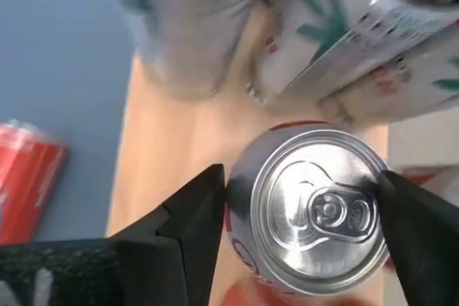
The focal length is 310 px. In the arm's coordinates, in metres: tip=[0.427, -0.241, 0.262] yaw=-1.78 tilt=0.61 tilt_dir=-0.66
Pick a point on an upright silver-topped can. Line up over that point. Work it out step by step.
Upright silver-topped can: at (320, 211)
Spot straight below the gripper: (305, 186)
Gap right in the picture: about 0.001 m
Gap up in the picture: about -0.008 m
Picture right, in the arm's axes = (cos(yaw), sin(yaw)) = (cos(-1.78), sin(-1.78)) = (-0.208, -0.978)
Picture up, in the arm's axes = (-sin(yaw), cos(yaw)) = (0.978, -0.208)
Move = gap right * picture right + gap up * picture up = 0.001 * (-0.208, -0.978) + (-0.008) * (0.978, -0.208) = (-0.008, 0.001) m
Goal = tip + move = (0.427, -0.241) + (-0.008, 0.001) = (0.419, -0.240) m
Distance to move = sqrt((-0.008)^2 + 0.001^2) = 0.008 m
Lined up before moving (within 0.02 m)? 0.008 < 0.02, so yes
